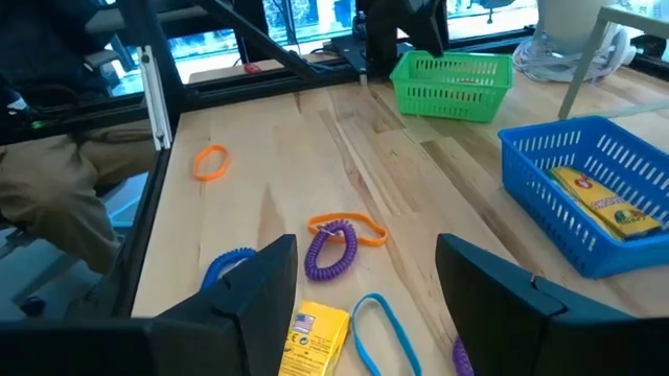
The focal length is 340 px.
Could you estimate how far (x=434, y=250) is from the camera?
0.297 meters

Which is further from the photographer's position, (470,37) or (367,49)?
(470,37)

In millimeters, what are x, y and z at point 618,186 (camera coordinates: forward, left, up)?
(319, -263, 1)

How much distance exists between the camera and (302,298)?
270 mm

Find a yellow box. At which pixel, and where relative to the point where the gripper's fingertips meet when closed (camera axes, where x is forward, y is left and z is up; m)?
(315,334), offset (0.122, 0.029, -0.083)

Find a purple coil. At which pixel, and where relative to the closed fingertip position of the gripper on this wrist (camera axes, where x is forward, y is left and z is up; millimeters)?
(331, 251), offset (195, 19, -39)

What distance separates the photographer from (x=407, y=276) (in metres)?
0.279

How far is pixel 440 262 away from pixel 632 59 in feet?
2.178

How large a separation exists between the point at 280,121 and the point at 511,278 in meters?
0.462

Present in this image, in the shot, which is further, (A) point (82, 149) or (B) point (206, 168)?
(A) point (82, 149)

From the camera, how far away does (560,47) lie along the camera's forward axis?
0.523 meters

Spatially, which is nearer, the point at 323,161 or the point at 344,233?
the point at 344,233

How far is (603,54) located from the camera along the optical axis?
0.490 meters

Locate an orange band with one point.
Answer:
(375, 226)

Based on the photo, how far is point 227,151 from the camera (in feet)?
1.449

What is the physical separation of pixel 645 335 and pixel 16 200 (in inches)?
43.68

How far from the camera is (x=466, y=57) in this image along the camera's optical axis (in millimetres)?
503

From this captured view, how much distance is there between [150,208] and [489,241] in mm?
350

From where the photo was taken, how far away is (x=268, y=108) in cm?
53.9

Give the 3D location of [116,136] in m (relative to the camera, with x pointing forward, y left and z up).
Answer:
(0.910, 0.610, 0.138)
